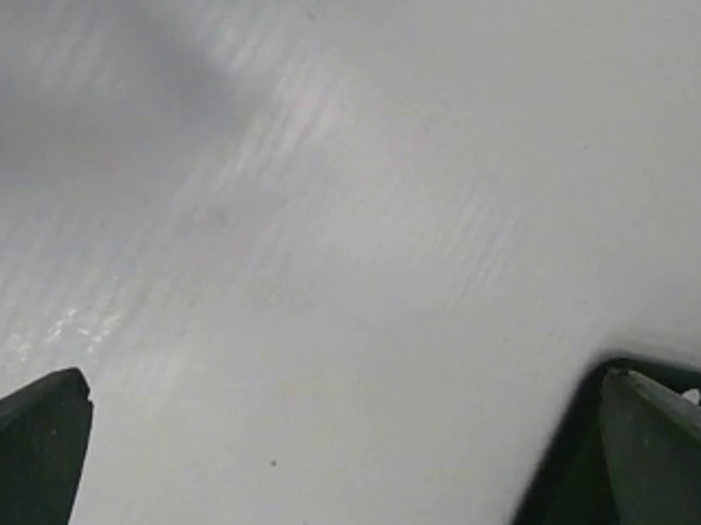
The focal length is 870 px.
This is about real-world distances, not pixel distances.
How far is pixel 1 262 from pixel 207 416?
0.229 ft

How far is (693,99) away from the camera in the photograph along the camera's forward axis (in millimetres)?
267

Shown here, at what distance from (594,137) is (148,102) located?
132mm

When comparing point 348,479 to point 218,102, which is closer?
point 218,102

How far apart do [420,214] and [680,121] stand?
93 millimetres

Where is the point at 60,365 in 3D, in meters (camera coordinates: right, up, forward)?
(-0.071, -0.025, 0.210)

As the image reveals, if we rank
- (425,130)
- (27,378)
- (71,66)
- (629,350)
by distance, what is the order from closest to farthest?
(71,66), (27,378), (425,130), (629,350)

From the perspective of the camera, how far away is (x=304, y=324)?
236 mm

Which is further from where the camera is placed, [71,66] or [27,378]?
[27,378]

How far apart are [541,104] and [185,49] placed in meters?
0.103

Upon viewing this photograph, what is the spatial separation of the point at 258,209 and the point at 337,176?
0.022 meters

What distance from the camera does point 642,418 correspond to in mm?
127

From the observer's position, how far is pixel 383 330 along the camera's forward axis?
0.248 metres

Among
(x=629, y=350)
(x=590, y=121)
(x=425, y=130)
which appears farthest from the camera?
(x=629, y=350)

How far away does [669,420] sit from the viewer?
11.7 centimetres

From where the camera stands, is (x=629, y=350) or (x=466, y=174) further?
(x=629, y=350)

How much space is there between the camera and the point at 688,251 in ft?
0.960

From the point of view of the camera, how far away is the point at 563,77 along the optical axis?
24.3 centimetres

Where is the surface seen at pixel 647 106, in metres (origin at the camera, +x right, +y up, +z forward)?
(0.089, 0.047, 0.260)

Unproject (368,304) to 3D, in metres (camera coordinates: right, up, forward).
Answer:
(0.005, -0.012, 0.243)

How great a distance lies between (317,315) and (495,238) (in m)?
0.058

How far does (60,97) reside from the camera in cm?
18.7

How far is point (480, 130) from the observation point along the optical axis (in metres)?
0.237
